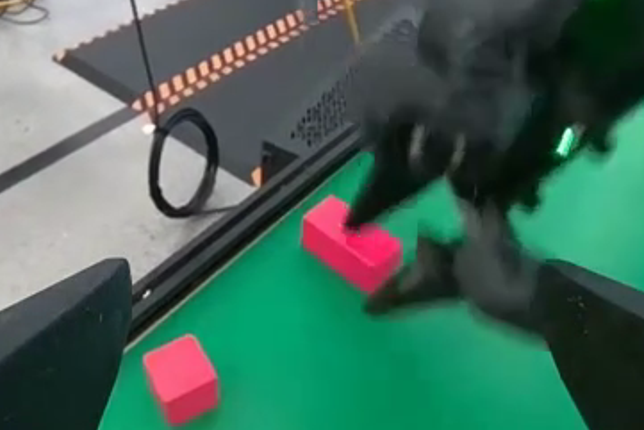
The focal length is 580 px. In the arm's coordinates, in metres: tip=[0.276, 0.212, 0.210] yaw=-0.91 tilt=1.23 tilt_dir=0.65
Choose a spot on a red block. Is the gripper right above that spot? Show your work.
Red block: pixel (177, 364)
Where the gripper would land: below the image
Error right in the image ~ -0.056 m
Error up in the image ~ 0.103 m
Image right, in the arm's axes = (cos(yaw), sin(yaw)) = (cos(-0.91), sin(-0.91)) = (0.614, -0.790)
Image up, in the arm's axes = (-sin(yaw), cos(yaw)) = (0.790, 0.614)
Move = error right * image right + error up * image up = -0.056 * (0.614, -0.790) + 0.103 * (0.790, 0.614) = (0.047, 0.107) m
Target = tip + move = (0.276, 0.212) + (0.047, 0.107) = (0.323, 0.319) m
Length of the move = sqrt(0.047**2 + 0.107**2) = 0.117 m
Lined up (within 0.02 m)? 0.117 >= 0.02, so no
